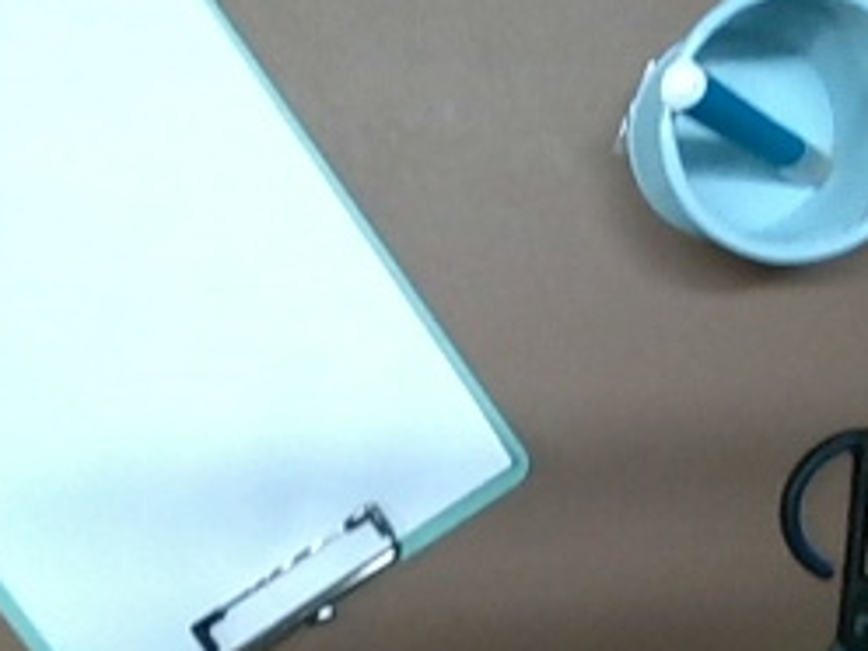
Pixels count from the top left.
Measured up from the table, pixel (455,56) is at 0.0 centimetres.
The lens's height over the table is 55.4 centimetres.
